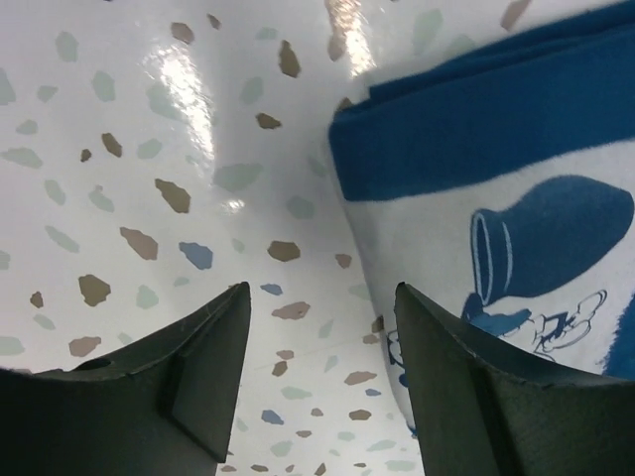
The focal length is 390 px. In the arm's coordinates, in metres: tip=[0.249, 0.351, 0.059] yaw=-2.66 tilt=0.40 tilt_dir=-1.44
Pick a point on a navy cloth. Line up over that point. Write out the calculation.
Navy cloth: pixel (534, 96)
Going straight down, the gripper lands at: (308, 233)
Offset right in the picture ≈ 0.080 m
Offset up in the picture ≈ 0.067 m
Picture right, in the arm's axes = (cos(yaw), sin(yaw)) = (cos(-2.66), sin(-2.66)) = (-0.886, -0.463)
Picture up, in the arm's axes = (-sin(yaw), cos(yaw)) = (0.463, -0.886)
Move = offset right × picture right + offset up × picture up = 0.080 × (-0.886, -0.463) + 0.067 × (0.463, -0.886) = (-0.040, -0.096) m
Target = tip + move = (0.249, 0.351) + (-0.040, -0.096) = (0.209, 0.255) m
Length of the move = √((-0.040)² + (-0.096)²) = 0.104 m
Lined up to begin with (within 0.02 m)? 0.104 ≥ 0.02, so no
